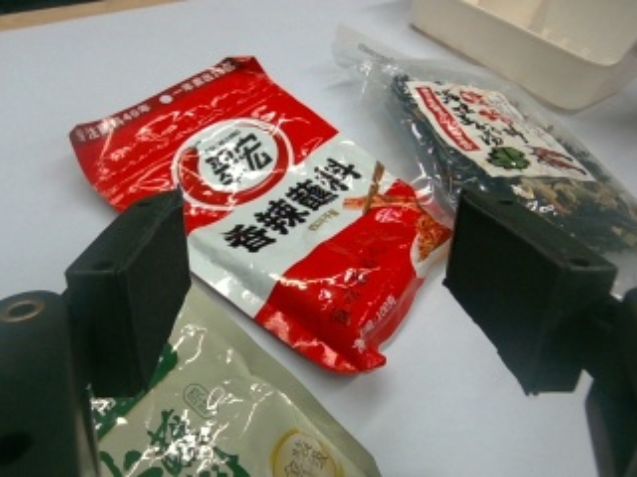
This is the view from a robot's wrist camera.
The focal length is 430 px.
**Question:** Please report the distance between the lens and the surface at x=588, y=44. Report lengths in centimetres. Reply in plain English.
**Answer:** The depth of the surface at x=588, y=44 is 48.6 cm.

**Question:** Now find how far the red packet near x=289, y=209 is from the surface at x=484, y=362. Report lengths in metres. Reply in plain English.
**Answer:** Between the surface at x=484, y=362 and the red packet near x=289, y=209, the distance is 0.134 m.

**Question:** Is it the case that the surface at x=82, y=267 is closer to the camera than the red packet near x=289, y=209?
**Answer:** Yes

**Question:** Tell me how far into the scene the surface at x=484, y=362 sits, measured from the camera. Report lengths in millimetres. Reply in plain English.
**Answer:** The distance between the lens and the surface at x=484, y=362 is 225 mm.

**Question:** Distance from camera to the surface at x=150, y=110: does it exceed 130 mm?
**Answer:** Yes

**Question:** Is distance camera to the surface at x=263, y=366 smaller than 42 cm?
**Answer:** Yes

